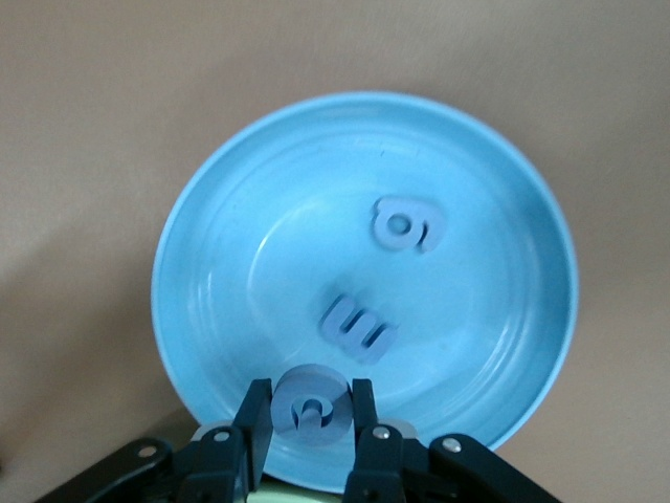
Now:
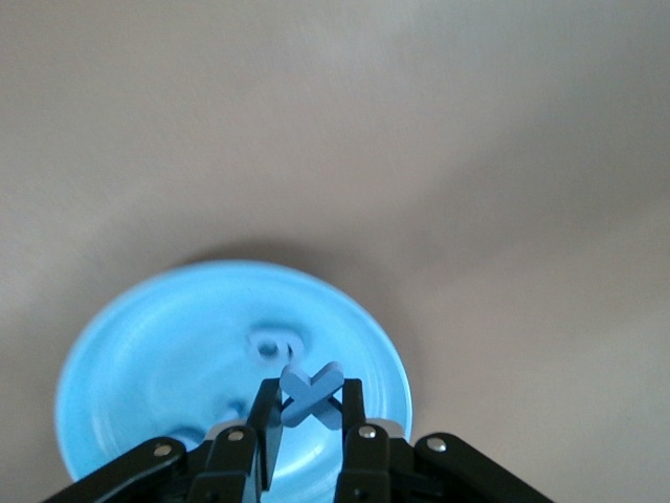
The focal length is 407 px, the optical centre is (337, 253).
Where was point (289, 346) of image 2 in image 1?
[425, 222]
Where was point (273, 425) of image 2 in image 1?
on the gripper
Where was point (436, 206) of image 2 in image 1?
[617, 57]
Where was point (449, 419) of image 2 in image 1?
[602, 344]
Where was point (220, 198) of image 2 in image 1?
[355, 35]
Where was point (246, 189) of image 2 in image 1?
[387, 24]
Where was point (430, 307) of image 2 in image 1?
[595, 192]
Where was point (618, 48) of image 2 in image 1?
out of view
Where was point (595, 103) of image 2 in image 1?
out of view
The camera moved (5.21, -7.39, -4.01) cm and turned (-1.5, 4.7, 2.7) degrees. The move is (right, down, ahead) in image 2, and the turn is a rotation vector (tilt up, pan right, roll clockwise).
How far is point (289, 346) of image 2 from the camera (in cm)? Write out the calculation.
Match in image 1: (425, 222)
Lens distortion: small
With the camera's turn undone = (425, 222) rotated by (1.5, -4.7, -2.7) degrees = (389, 208)
Shift in y = 208 - 346 = -138 px
Pixels from centre = 208 - 253 = -45 px
Depth = (focal length * move down - pixels from centre * move ahead) / shift = (407 * (-7.39) - (-45) * (-4.01)) / (-138) = (-3007.73 - 180.45) / (-138) = -3188.18 / (-138) = 23.1 cm
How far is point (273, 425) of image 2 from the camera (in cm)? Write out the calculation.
Match in image 1: it moves with the camera, so can't triangulate
Depth: about 13.8 cm
